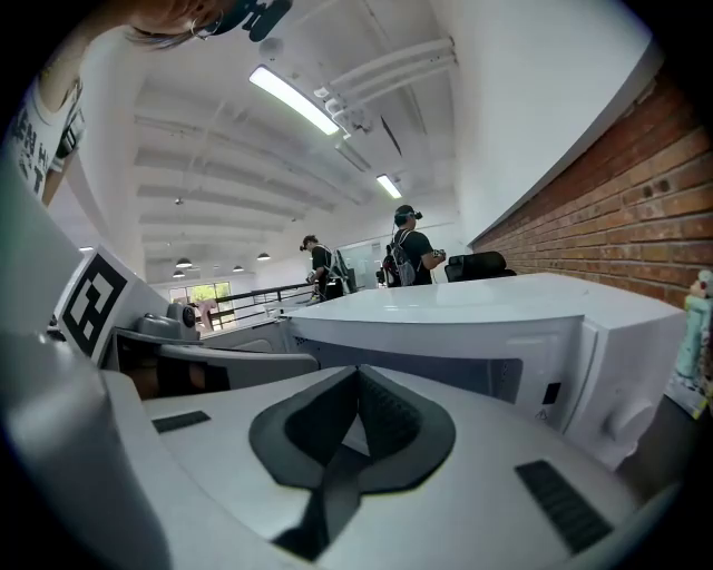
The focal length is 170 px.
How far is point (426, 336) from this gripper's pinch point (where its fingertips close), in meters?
0.07

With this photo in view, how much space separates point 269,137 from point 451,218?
4466 mm

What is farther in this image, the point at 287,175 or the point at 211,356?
the point at 287,175

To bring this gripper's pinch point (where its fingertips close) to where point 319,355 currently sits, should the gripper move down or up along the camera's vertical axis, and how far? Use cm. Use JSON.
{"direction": "down", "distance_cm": 7.8}

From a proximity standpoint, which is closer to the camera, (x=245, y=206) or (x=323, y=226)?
(x=245, y=206)

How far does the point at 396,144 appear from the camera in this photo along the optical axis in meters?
2.05

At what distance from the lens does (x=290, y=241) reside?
519.4 cm

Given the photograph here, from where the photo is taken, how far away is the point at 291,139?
221.0cm

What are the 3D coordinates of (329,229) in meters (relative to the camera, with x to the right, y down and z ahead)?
(-0.983, -1.726, 5.336)

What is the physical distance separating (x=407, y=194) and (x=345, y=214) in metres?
1.96

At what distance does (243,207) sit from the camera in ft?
11.90

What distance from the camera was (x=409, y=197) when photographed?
14.387ft

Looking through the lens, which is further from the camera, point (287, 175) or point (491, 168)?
point (287, 175)

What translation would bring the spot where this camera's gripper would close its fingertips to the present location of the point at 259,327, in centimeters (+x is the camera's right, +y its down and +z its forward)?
(-13.5, 1.2, 10.8)

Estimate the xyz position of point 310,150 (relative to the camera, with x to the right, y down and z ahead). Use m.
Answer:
(-0.915, -2.467, 2.614)

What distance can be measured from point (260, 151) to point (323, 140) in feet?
3.69

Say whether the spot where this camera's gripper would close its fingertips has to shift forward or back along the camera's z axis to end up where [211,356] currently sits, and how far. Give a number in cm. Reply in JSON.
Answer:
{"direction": "back", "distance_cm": 4.1}

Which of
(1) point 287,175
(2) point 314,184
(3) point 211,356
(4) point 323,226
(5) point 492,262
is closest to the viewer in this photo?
(3) point 211,356

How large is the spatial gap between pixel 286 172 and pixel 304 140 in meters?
1.04

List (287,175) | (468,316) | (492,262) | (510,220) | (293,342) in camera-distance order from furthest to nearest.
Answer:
(287,175) → (510,220) → (492,262) → (293,342) → (468,316)

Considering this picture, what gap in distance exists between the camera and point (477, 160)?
143.2 cm

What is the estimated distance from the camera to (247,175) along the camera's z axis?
2.88 m

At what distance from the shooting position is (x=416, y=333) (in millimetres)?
137

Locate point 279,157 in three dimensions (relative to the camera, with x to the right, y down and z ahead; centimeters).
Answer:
(-150.2, -234.7, 255.3)

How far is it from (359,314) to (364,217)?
16.750 ft

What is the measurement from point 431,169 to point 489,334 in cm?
431.8

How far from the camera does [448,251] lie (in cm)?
419.2
